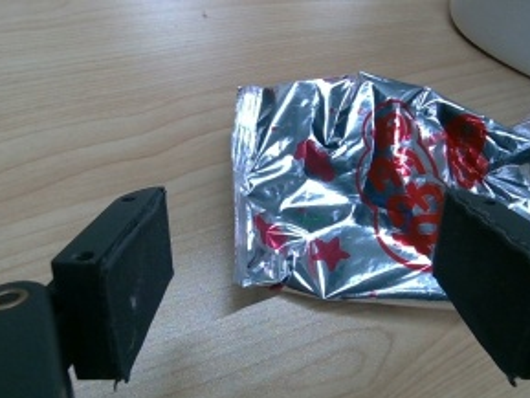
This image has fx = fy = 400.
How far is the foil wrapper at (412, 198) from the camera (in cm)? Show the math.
True span ≈ 9.2 cm
Edges: (412, 85), (412, 303)
Apparent span = 303 - 85 = 218 px
Depth = focal length · true span / apparent span = 400 · 9.2 / 218 = 16.9 cm
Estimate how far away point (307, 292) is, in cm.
14.9
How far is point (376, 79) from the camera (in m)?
0.175
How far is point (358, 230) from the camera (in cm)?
15.7
